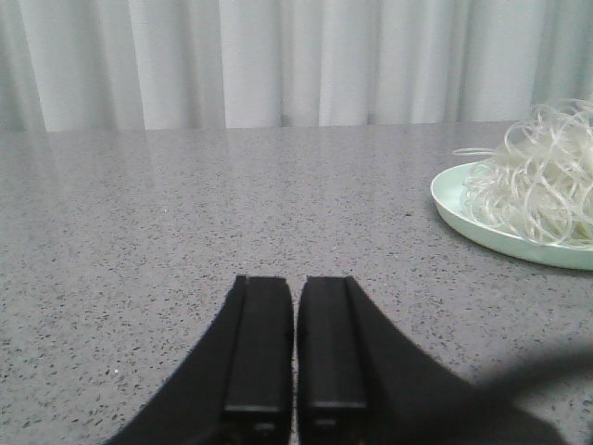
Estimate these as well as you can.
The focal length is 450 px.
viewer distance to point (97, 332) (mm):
254
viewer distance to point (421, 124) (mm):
701
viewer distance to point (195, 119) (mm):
747
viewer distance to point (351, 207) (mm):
406
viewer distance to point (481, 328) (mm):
244
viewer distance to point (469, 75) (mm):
719
